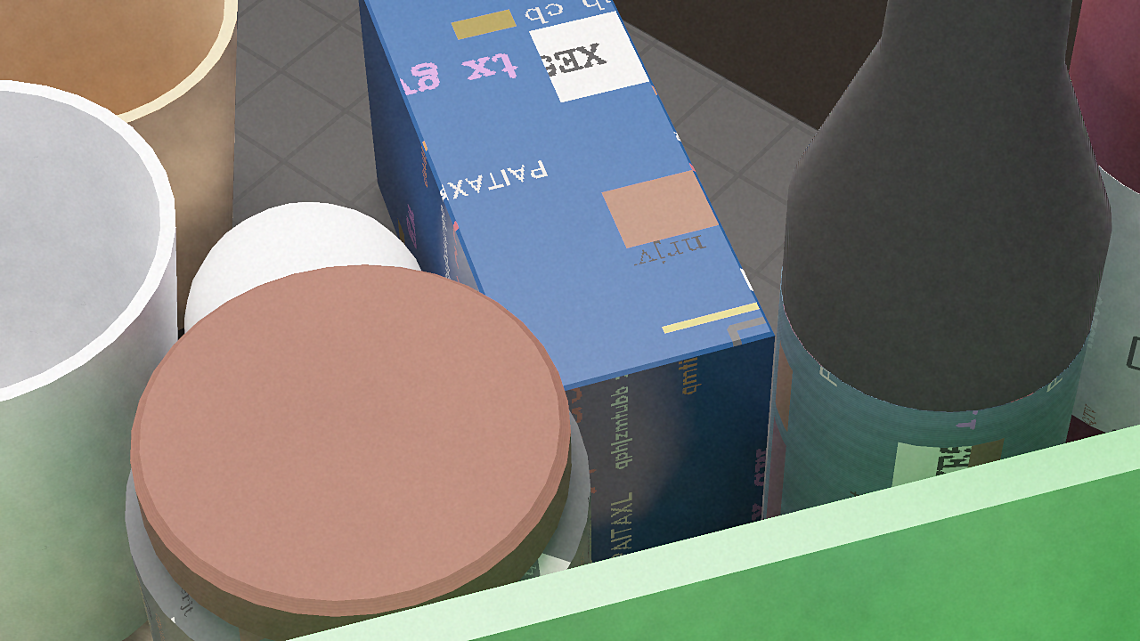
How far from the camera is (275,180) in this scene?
67.5 cm

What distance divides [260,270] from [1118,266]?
0.619 ft

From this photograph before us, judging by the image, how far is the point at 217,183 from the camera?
2.014ft

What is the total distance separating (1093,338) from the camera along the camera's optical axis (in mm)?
551

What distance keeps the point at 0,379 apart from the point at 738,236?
18.9 centimetres

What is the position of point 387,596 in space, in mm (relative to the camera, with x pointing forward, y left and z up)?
(459, 32, -49)

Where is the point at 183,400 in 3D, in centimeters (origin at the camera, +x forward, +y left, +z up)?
(48.8, 7.3, -1.5)

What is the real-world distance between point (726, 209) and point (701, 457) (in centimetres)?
11.3

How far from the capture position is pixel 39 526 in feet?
1.74

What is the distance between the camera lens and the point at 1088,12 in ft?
1.67

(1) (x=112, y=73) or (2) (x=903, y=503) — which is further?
(1) (x=112, y=73)

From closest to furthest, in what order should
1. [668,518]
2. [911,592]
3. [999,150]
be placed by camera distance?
1. [999,150]
2. [911,592]
3. [668,518]

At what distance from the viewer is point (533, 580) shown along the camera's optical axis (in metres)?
0.45

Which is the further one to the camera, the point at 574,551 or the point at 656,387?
the point at 656,387

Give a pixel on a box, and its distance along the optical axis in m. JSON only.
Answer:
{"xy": [581, 244], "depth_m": 0.562}

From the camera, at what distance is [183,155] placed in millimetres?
590

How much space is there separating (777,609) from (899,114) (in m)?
0.09

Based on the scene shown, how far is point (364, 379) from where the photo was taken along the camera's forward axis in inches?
19.30
